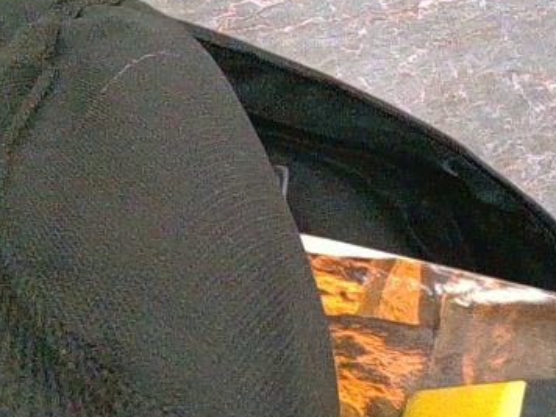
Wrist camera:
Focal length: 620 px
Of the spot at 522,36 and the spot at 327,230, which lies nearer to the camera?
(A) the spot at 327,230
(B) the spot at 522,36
A
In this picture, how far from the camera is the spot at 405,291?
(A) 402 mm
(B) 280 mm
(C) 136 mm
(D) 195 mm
D
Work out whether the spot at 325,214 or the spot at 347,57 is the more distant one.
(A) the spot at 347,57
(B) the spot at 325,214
A
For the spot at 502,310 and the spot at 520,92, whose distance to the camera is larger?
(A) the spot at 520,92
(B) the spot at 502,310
A
